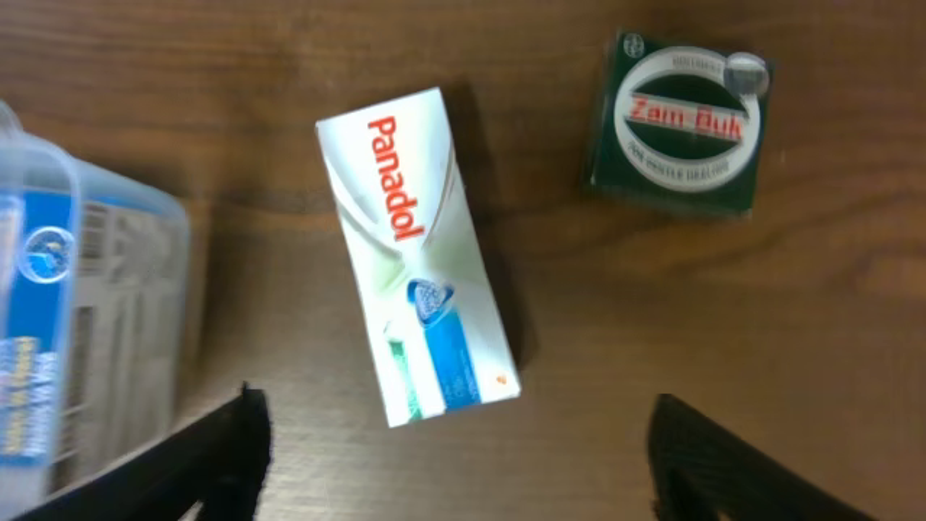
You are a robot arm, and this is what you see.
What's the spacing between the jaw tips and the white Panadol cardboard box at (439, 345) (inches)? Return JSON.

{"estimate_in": 3.1}

